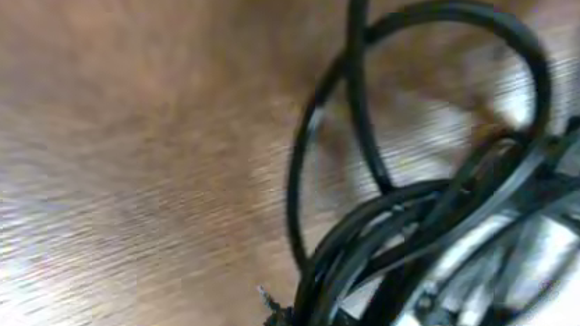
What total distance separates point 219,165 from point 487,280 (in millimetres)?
86

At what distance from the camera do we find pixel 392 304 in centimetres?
11.0

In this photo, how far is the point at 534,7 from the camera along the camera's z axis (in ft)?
0.361

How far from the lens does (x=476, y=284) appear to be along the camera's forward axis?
0.425 feet

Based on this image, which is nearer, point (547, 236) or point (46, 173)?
point (46, 173)

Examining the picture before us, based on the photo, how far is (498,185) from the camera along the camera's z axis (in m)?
0.109

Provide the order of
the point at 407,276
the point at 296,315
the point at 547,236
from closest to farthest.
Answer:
the point at 296,315 → the point at 407,276 → the point at 547,236

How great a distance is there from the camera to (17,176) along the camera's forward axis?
0.311 ft

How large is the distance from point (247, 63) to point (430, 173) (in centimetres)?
5.8

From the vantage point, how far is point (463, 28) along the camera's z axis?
107mm

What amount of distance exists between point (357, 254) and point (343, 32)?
1.94 inches

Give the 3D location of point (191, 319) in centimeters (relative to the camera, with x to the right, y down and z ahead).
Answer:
(-2.6, 4.2, 12.1)

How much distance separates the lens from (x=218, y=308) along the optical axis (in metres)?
0.122

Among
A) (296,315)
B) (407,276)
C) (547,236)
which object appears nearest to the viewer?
(296,315)

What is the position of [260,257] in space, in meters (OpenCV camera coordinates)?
(-0.008, 0.025, 0.119)

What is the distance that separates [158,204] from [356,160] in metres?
0.049

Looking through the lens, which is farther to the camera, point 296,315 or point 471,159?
point 471,159

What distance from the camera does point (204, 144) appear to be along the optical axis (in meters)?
0.102

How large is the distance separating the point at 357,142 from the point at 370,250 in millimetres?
27

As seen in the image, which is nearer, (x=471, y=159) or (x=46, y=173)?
(x=46, y=173)

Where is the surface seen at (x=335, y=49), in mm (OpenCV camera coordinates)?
(10, -25, 101)

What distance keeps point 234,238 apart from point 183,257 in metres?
0.013

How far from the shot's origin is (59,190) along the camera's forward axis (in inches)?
3.87
